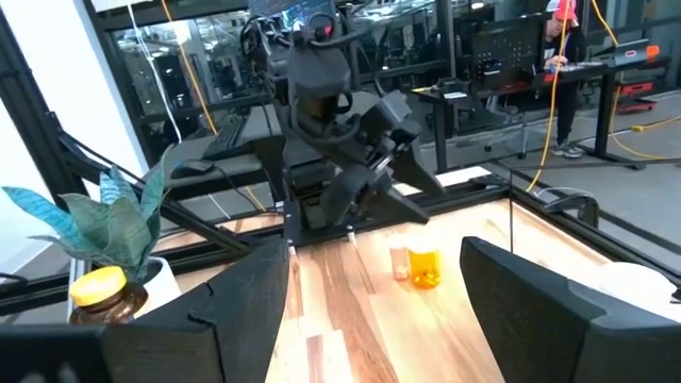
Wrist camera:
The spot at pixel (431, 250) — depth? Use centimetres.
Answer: 43.0
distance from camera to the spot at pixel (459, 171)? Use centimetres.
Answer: 78.1
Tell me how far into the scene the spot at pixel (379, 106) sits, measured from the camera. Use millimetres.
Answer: 374
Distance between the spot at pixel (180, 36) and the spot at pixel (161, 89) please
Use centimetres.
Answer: 49.7
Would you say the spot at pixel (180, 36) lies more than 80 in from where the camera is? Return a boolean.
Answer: True
